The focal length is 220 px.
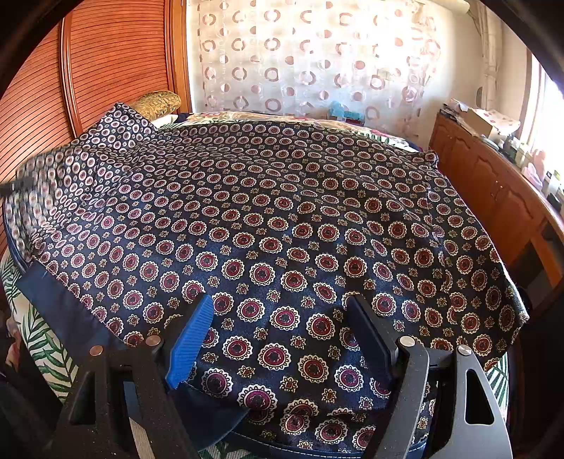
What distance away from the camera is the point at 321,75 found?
4.839 ft

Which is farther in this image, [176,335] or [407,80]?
[407,80]

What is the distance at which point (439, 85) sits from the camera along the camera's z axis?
1.169 metres

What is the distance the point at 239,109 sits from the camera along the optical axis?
185.1cm

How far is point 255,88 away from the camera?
1672mm

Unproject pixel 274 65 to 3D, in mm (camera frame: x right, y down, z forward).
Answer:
(-56, -1560, 1472)

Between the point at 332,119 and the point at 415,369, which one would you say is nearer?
the point at 415,369

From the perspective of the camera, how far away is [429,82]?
1.187m

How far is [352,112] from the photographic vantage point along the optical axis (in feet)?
5.224

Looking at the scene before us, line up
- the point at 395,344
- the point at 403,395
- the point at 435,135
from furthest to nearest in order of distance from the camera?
the point at 435,135, the point at 395,344, the point at 403,395

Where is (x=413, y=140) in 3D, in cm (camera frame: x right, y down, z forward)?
(122.2, -96.2, 163.3)

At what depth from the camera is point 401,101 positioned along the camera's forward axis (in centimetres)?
141.8

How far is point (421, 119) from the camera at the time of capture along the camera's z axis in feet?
4.828

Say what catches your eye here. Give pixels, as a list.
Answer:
- wide navy medallion-print cloth (282, 219)
- wooden sideboard (494, 190)
- reddish wooden headboard (116, 59)

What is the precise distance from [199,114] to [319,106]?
3.472 feet

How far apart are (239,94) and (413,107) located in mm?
1596

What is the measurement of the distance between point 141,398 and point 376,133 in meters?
1.509

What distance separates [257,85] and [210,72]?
51.7 cm
